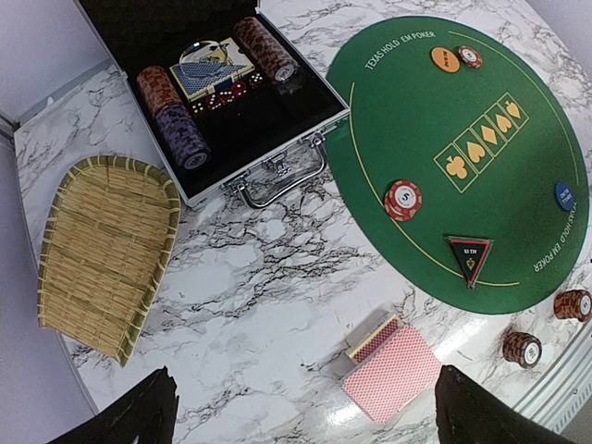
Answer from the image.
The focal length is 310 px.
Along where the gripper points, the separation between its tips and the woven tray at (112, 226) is 22 centimetres.
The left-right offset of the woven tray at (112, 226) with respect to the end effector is 22 centimetres left.
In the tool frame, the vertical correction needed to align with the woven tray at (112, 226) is 4 centimetres down.
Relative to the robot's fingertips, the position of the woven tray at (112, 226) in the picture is higher.
